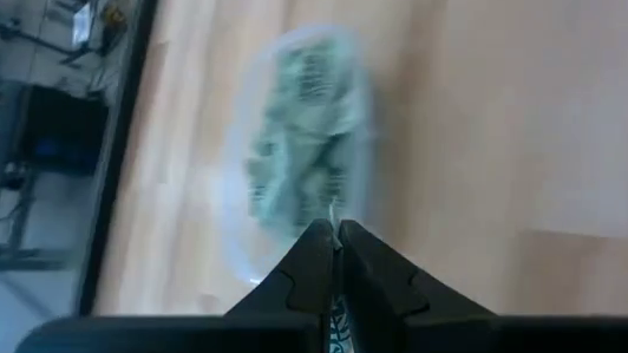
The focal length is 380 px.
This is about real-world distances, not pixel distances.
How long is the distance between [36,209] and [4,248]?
1.043 ft

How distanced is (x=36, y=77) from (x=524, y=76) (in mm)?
3658

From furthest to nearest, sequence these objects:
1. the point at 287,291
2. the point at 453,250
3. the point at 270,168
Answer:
the point at 270,168 > the point at 453,250 > the point at 287,291

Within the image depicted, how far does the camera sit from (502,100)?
0.188 meters

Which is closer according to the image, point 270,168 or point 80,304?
point 270,168

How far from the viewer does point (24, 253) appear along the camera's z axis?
2629 mm

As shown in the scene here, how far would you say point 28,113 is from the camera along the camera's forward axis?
2186 millimetres

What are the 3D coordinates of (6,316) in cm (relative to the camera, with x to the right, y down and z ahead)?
(-218.5, 99.8, 262.6)

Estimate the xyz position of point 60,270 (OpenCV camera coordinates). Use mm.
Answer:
(-1759, 656, 2581)

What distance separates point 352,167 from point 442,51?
3.49 inches

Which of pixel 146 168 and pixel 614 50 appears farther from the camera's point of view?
pixel 146 168

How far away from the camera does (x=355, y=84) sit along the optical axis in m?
0.197

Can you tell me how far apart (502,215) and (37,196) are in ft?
10.737

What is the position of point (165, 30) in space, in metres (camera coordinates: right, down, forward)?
(-0.170, -0.168, 0.427)

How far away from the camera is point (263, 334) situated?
3.5cm

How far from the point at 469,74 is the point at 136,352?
20.5 centimetres

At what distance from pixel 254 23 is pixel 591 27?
0.243m

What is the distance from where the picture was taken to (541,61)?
181 mm

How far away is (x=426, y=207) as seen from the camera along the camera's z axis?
20.2 centimetres

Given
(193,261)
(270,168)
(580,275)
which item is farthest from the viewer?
(193,261)

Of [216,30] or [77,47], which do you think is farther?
[77,47]

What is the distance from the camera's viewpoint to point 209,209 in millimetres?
317

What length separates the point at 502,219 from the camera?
0.587 ft
